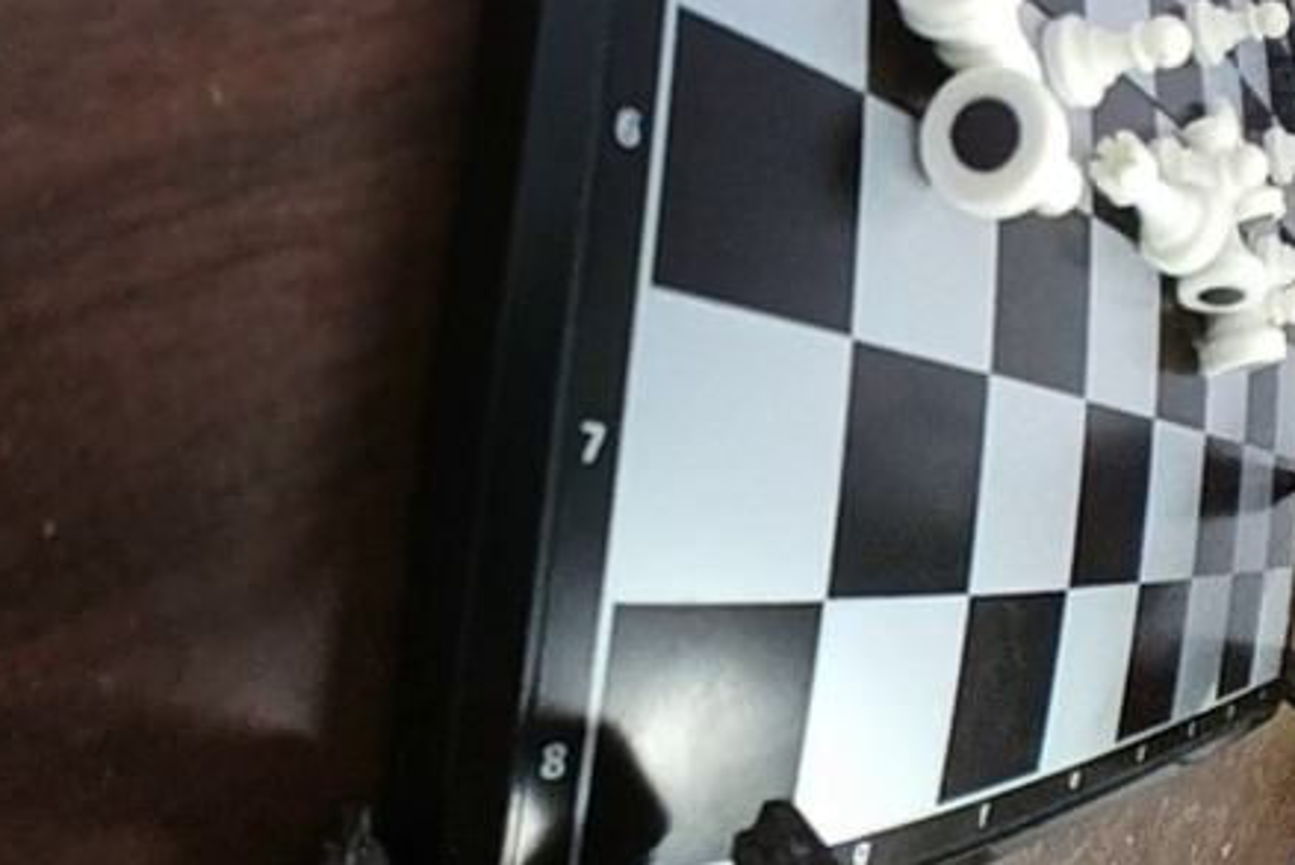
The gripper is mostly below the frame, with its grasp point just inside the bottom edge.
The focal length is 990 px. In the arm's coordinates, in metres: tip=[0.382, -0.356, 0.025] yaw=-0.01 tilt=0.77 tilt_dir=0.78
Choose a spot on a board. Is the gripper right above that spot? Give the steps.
Board: at (561, 482)
Where the gripper would land: (556, 841)
Offset right in the picture ≈ 0.001 m
Offset up in the picture ≈ 0.038 m
Picture right, in the arm's axes = (cos(yaw), sin(yaw)) = (cos(-0.01), sin(-0.01)) = (1.000, -0.010)
Picture up, in the arm's axes = (-sin(yaw), cos(yaw)) = (0.010, 1.000)
Move = offset right × picture right + offset up × picture up = 0.001 × (1.000, -0.010) + 0.038 × (0.010, 1.000) = (0.001, 0.038) m
Goal = tip + move = (0.382, -0.356) + (0.001, 0.038) = (0.383, -0.318) m
Distance to move = √(0.001² + 0.038²) = 0.038 m
Lined up (within 0.02 m)? 0.038 ≥ 0.02, so no
